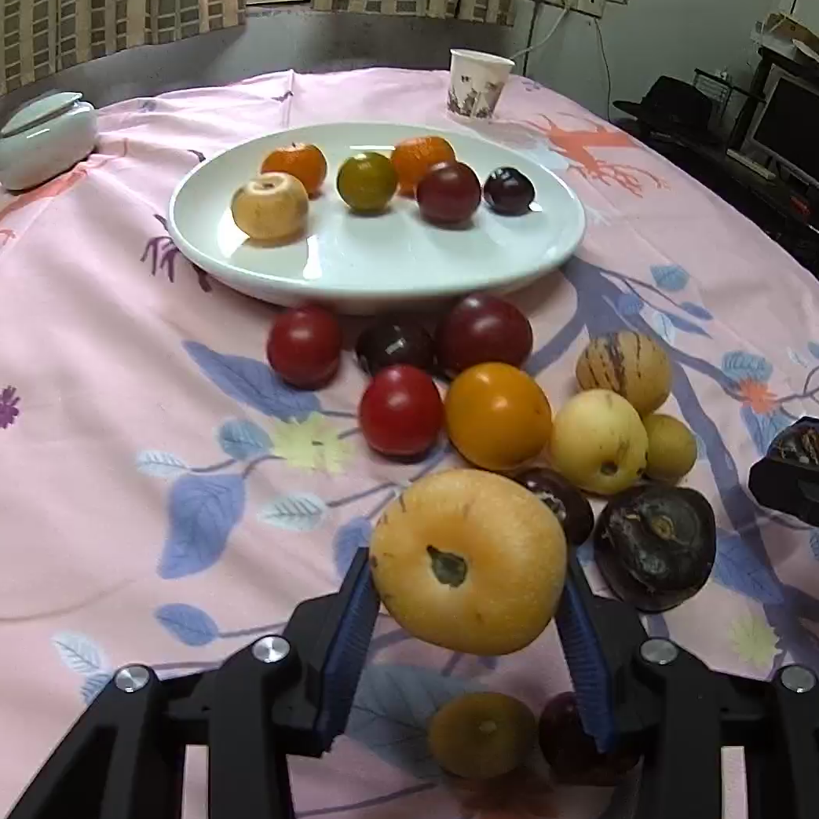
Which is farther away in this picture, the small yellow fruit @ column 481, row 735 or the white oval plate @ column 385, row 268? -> the white oval plate
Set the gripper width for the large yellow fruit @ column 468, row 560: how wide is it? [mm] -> 43 mm
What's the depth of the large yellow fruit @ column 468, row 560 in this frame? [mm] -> 97 mm
